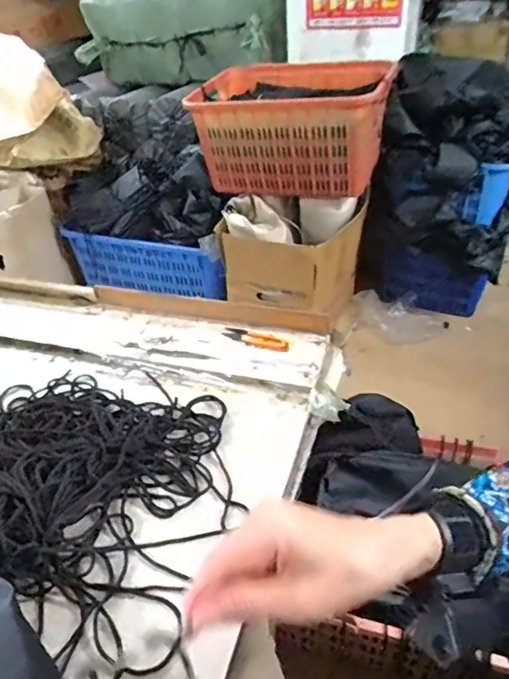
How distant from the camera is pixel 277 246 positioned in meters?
1.490

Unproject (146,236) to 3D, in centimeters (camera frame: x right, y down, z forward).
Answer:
(-36.6, -35.0, 174.8)

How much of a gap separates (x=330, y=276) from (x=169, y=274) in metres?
0.563

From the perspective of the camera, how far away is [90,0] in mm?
1883

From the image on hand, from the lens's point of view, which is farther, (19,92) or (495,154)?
(19,92)

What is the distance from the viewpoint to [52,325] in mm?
793

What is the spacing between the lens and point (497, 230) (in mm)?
1592

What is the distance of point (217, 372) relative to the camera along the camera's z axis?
676mm

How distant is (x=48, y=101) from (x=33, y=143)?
14.6 cm

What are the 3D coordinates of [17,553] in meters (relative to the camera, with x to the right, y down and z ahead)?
(-0.216, 0.195, 0.471)

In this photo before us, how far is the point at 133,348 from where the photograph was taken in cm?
72.2

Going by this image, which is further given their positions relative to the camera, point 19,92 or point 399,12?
point 19,92

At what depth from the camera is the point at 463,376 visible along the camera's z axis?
1.786 m

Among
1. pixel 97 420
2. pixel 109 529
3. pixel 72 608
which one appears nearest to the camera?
pixel 72 608

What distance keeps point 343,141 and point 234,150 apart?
12.99 inches

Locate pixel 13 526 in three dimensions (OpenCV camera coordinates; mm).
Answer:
(-224, 174, 480)

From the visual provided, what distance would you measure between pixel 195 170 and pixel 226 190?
1.214 ft

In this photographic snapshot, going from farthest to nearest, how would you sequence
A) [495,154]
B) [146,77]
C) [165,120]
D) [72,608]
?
[146,77], [165,120], [495,154], [72,608]

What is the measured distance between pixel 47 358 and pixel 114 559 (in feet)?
1.118

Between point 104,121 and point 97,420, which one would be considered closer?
point 97,420

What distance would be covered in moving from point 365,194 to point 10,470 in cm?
144.0

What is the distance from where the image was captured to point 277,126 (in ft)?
4.764

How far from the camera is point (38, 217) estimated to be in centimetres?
179.3
